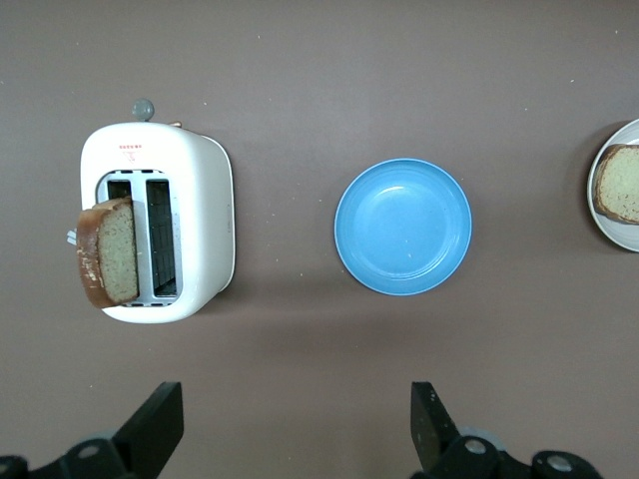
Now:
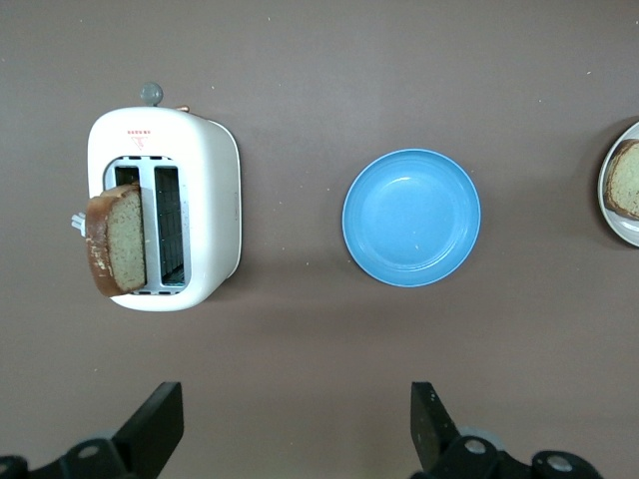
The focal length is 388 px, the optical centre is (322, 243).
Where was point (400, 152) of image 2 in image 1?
[390, 162]
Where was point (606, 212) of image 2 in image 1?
[597, 216]
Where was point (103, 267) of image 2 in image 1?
[94, 279]
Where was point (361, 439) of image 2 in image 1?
[360, 452]
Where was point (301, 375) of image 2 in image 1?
[297, 388]
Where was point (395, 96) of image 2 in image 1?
[384, 107]
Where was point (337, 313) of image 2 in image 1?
[333, 324]
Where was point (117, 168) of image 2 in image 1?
[109, 182]
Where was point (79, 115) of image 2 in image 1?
[75, 133]
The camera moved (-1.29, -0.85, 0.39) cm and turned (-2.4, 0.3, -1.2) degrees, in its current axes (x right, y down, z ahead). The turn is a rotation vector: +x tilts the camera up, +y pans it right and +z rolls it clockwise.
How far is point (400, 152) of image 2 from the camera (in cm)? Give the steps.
Same point in image 1: (390, 162)
Lens distortion: small
With the camera's turn undone = (390, 162) rotated by (2.4, -0.3, 1.2) degrees = (390, 146)
Disparity in x = 390 - 400 = -10 px
Pixels from centre = 390 - 322 = 68 px
Depth = (focal length * move right - pixels from centre * move ahead) / disparity = (388 * (-1.29) - 68 * 0.39) / (-10) = (-500.52 - 26.52) / (-10) = -527.04 / (-10) = 52.7 cm
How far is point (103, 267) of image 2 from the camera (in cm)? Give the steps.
Same point in image 1: (94, 279)
Lens distortion: small
With the camera's turn undone = (94, 279) rotated by (2.4, -0.3, 1.2) degrees = (91, 258)
Disparity in x = 91 - 103 = -12 px
Pixels from centre = 91 - 322 = -231 px
Depth = (focal length * move right - pixels from centre * move ahead) / disparity = (388 * (-1.29) - (-231) * 0.39) / (-12) = (-500.52 - (-90.09)) / (-12) = -410.43 / (-12) = 34.2 cm
